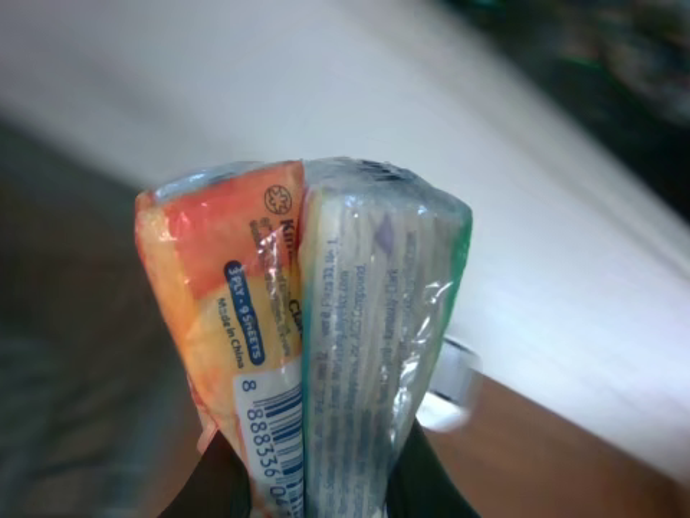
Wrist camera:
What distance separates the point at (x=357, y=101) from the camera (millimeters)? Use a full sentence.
The depth of the point at (x=357, y=101) is 483 millimeters.

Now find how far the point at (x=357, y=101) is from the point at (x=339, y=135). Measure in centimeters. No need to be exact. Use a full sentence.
Taking depth into account, the point at (x=339, y=135) and the point at (x=357, y=101) are 5 centimeters apart.

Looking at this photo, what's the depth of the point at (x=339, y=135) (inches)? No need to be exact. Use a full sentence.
The point at (x=339, y=135) is at a depth of 20 inches.

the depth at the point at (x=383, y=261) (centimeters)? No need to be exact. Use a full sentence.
Along the camera's viewing axis, the point at (x=383, y=261) is 7 centimeters out.

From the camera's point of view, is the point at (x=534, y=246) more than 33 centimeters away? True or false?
True

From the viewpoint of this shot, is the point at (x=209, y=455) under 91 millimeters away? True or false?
True

